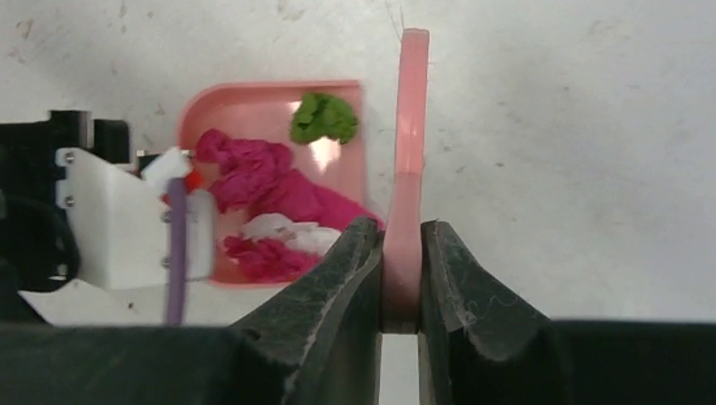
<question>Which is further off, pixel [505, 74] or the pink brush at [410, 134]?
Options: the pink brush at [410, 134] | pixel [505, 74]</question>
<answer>pixel [505, 74]</answer>
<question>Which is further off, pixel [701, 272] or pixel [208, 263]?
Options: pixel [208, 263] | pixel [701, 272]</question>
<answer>pixel [701, 272]</answer>
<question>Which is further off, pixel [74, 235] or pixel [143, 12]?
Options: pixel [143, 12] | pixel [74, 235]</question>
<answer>pixel [143, 12]</answer>
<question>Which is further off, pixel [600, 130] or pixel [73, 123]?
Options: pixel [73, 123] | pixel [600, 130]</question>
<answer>pixel [600, 130]</answer>
